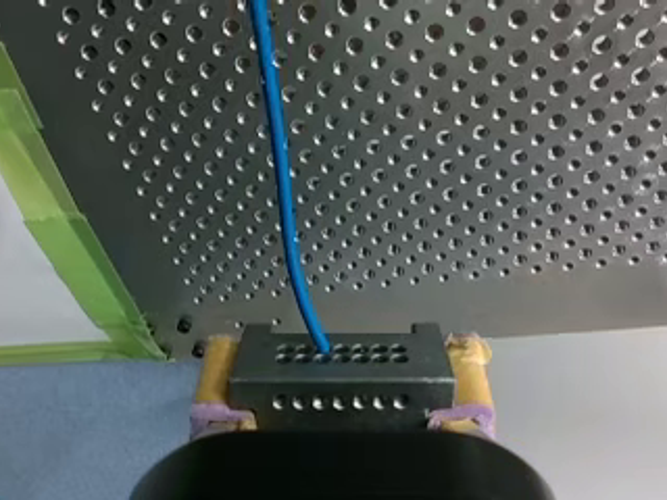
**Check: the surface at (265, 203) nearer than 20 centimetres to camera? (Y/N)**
N

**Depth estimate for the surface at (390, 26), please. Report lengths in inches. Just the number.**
12.4

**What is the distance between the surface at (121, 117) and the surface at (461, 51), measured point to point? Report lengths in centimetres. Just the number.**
19.3

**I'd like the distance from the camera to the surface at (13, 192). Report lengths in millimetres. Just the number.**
405

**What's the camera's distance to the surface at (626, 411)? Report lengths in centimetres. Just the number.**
52.1

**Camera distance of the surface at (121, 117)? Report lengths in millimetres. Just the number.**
365

